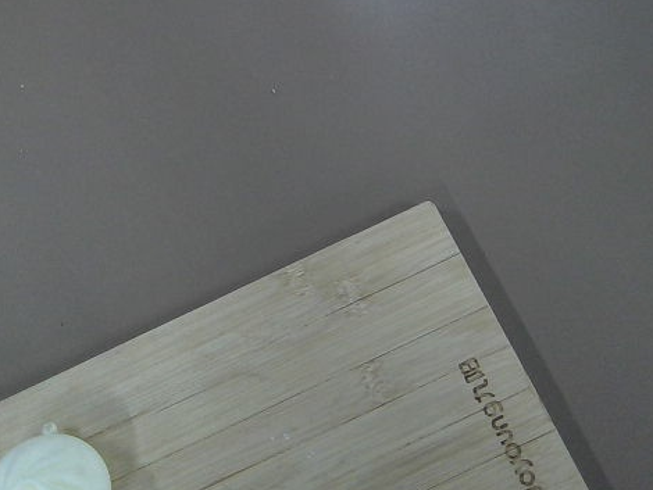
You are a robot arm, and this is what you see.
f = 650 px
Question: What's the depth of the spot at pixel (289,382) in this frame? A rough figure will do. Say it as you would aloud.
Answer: three hundred forty-two millimetres

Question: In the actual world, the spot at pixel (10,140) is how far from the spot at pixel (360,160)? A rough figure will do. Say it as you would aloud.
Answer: two hundred twenty-one millimetres

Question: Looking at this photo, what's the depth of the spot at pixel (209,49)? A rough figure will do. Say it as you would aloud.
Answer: four hundred two millimetres

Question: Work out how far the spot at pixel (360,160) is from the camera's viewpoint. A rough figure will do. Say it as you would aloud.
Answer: three hundred seventy-nine millimetres

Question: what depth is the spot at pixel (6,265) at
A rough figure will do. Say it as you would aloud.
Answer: three hundred eighty-two millimetres

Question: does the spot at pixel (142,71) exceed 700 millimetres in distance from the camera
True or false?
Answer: false

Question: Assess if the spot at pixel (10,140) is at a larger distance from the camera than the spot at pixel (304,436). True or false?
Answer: true

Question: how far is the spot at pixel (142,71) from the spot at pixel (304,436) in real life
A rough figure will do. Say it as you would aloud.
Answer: two hundred forty-three millimetres

